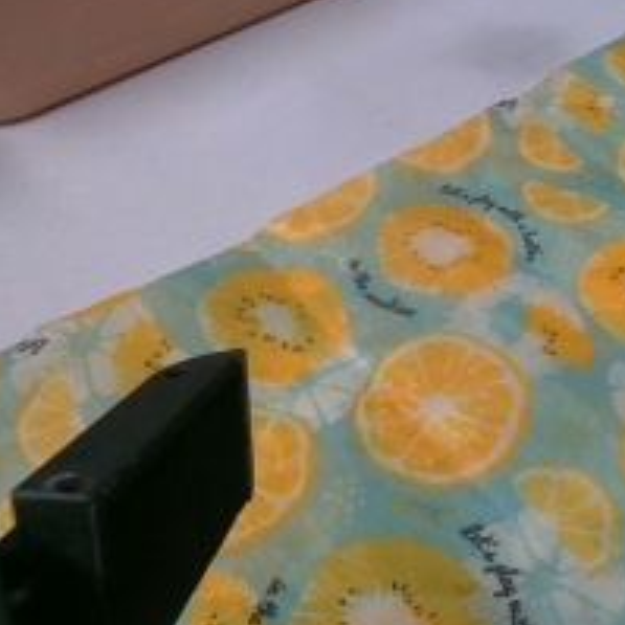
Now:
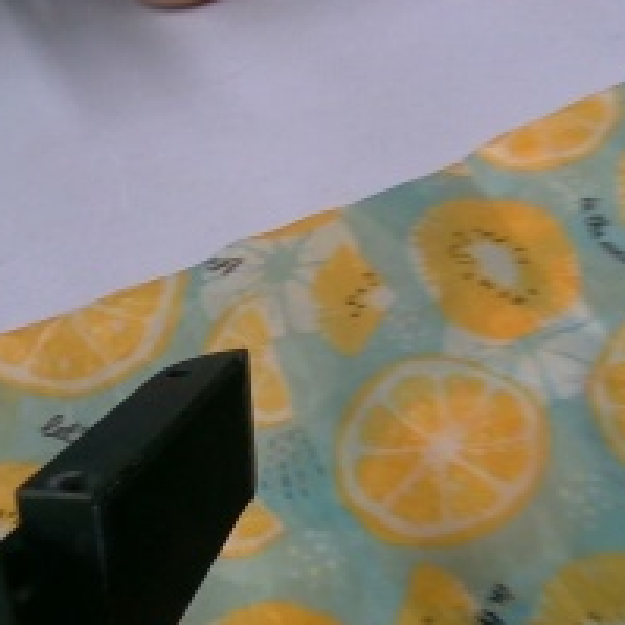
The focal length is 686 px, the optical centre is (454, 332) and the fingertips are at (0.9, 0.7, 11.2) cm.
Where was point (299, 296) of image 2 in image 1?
[101, 365]
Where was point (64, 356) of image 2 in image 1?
out of view
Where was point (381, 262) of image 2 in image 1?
[175, 329]
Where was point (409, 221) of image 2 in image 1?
[200, 293]
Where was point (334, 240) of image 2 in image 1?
[132, 315]
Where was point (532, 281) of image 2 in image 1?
[309, 331]
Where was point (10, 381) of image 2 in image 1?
out of view
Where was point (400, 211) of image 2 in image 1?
[192, 286]
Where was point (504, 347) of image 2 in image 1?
[283, 388]
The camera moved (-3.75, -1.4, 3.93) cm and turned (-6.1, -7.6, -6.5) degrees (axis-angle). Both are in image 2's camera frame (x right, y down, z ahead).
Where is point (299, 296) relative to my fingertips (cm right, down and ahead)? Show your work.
Same point in image 1: (101, 365)
Lens distortion: small
Without the rotation = (101, 365) rotated by (6.1, 7.6, 6.5) degrees = (211, 259)
Parallax in x = 211 − 299 = -88 px
Pixels from centre = 211 − 454 = -243 px
Depth = (focal length × move right − pixels from centre × move ahead) ÷ parallax = (686 × (-3.75) − (-243) × 3.93) ÷ (-88) = (-2572.5 − (-954.99)) ÷ (-88) = -1617.51 ÷ (-88) = 18.4 cm
Right of the camera = (x − centre x) × depth ÷ focal length = (299 − 454) × 18.4 ÷ 686 = -4.2 cm
Down from the camera = (y − centre y) × depth ÷ focal length = (296 − 332) × 18.4 ÷ 686 = -1.0 cm
Offset = (right, down, depth) − fingertips = (-4.2, -1.0, 18.4) − (0.9, 0.7, 11.2) = (-5.1, -1.7, 7.2) cm
Between the fingers? no
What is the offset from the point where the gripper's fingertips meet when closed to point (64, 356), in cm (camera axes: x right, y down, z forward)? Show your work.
Same point in image 1: out of view, so can't triangulate
Estimated depth ≈ 17.5 cm
Right of the camera = (x − centre x) × depth ÷ focal length = (64 − 454) × 17.5 ÷ 686 = -9.9 cm
Down from the camera = (y − centre y) × depth ÷ focal length = (356 − 332) × 17.5 ÷ 686 = 0.6 cm
Offset = (right, down, depth) − fingertips = (-9.9, 0.6, 17.5) − (0.9, 0.7, 11.2) = (-10.8, -0.1, 6.3) cm
Between the fingers? no
